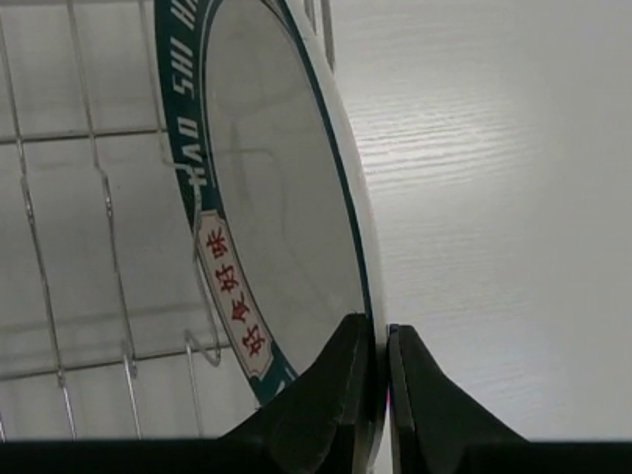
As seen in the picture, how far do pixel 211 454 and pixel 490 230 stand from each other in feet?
1.08

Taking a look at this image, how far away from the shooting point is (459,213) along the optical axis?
34.5 centimetres

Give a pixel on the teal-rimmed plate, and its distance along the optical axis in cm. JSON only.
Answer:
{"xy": [265, 174], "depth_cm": 20.4}

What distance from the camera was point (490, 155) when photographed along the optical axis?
34.2 cm

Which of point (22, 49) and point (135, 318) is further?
point (135, 318)

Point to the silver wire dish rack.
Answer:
(14, 158)

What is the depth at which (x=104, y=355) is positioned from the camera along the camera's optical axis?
1.091 feet

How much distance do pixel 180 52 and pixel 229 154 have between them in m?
0.04

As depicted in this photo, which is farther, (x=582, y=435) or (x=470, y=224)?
(x=582, y=435)

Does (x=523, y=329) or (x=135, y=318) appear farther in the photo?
(x=523, y=329)

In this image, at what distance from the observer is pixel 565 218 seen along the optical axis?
1.160 ft

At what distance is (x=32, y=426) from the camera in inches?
13.14

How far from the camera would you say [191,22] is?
208 millimetres

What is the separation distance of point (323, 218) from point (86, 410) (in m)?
0.22

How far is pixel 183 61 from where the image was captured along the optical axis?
22.5 centimetres

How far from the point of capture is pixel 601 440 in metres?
0.39

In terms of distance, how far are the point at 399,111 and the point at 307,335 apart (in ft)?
0.55

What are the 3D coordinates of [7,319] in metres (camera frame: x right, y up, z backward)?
(-0.153, -0.042, -0.324)

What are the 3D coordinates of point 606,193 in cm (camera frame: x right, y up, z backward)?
(17.5, 2.7, -35.4)
